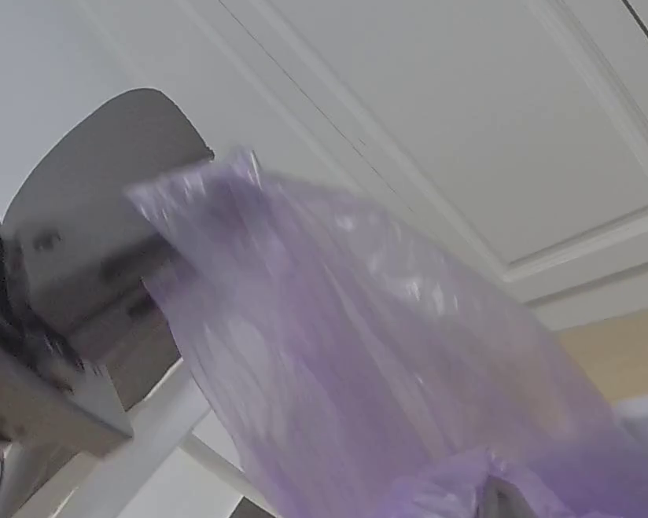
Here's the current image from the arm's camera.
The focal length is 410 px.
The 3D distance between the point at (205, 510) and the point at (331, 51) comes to 0.961 m.
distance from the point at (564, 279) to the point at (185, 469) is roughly 0.902 m
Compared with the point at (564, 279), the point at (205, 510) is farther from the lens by 0.379 m.
